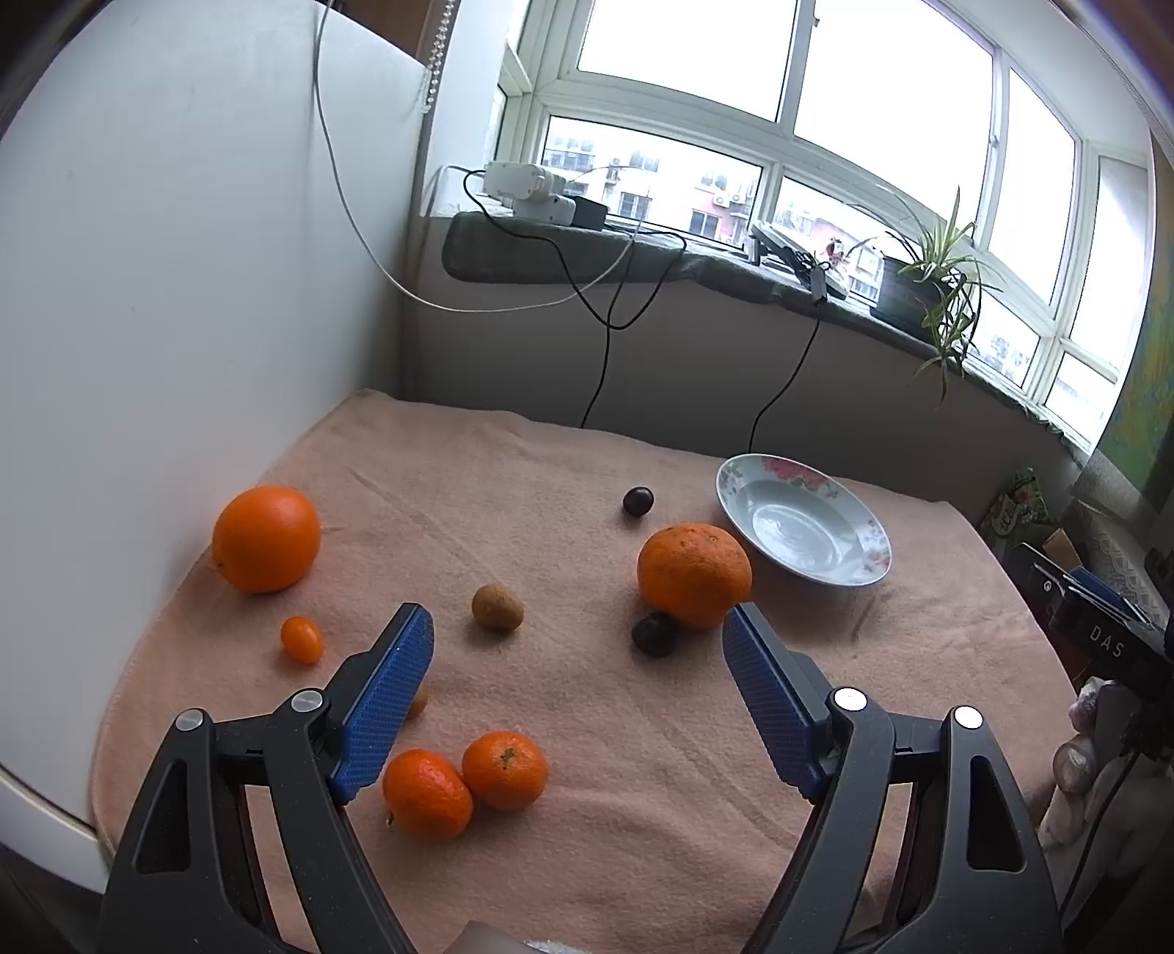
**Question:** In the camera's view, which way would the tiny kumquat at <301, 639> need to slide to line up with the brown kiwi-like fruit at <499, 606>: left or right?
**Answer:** Right.

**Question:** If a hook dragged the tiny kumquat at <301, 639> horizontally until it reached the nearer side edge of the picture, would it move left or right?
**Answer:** Left.

